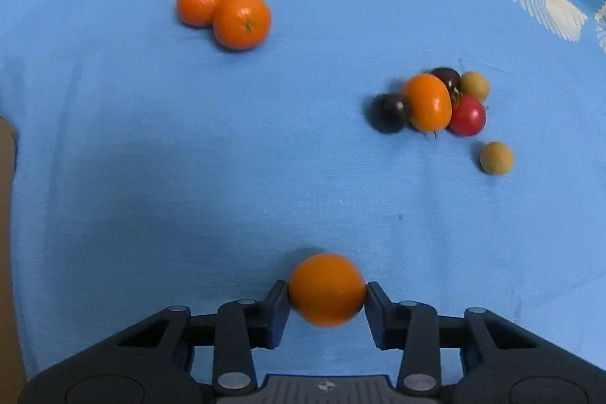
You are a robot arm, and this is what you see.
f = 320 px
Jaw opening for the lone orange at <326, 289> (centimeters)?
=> 3.3 cm
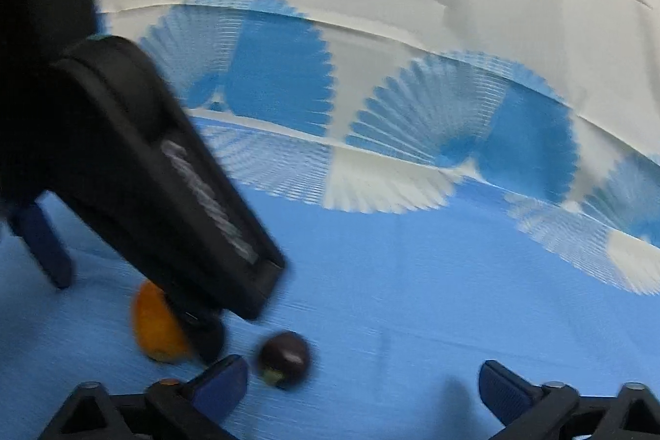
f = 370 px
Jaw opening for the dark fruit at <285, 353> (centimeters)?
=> 2.3 cm
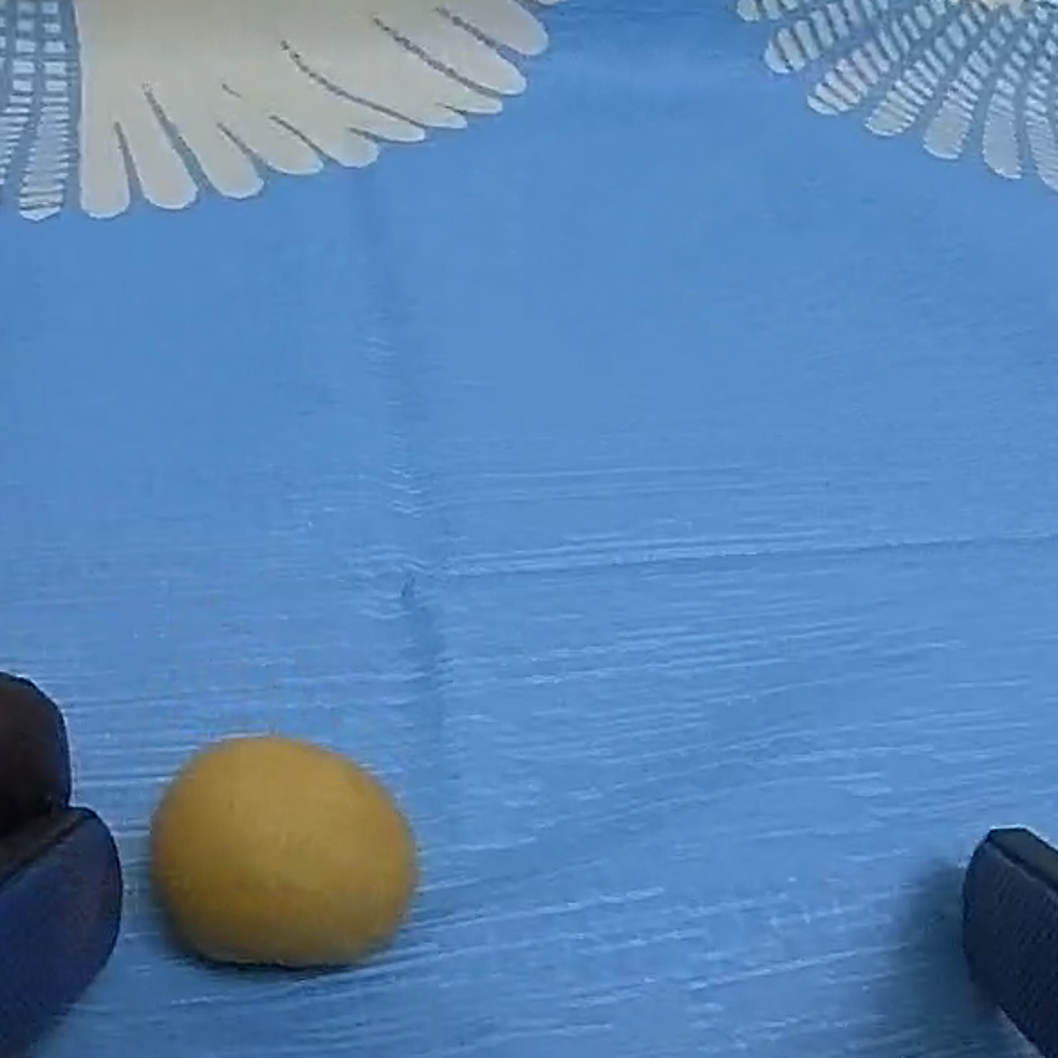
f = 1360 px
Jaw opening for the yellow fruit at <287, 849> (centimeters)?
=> 2.8 cm
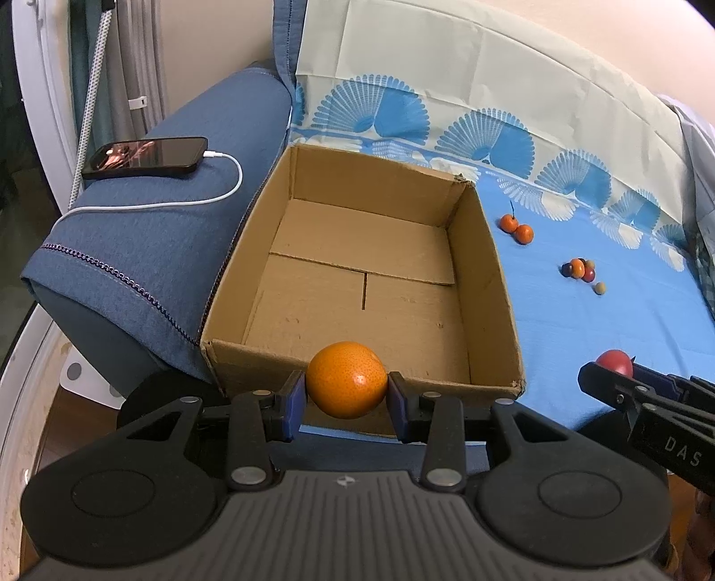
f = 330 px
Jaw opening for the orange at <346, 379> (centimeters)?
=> 3.3 cm
